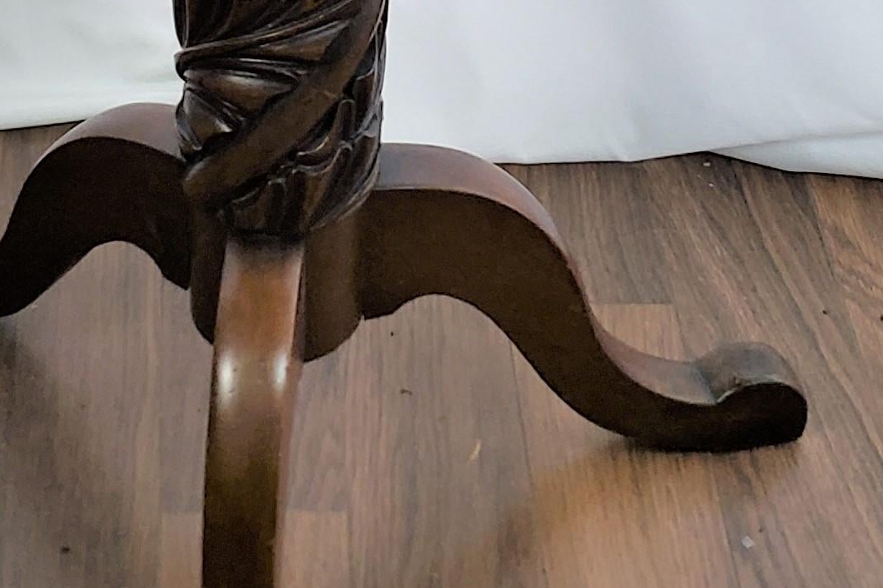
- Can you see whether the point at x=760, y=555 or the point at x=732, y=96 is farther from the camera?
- That's the point at x=732, y=96.
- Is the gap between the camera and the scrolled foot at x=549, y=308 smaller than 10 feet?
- Yes
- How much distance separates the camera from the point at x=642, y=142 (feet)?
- That's 6.4 feet.
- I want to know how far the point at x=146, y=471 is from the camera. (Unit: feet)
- 5.7 feet.
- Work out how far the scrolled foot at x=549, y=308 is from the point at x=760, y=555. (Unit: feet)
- 0.5 feet or so.
